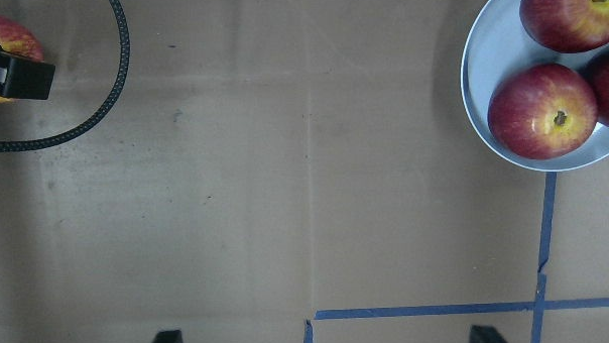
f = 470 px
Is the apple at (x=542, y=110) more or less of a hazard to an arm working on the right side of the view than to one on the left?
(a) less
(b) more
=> b
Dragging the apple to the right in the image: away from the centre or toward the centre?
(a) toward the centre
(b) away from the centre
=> b
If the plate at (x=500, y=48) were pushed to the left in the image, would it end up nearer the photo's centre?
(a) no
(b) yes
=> b
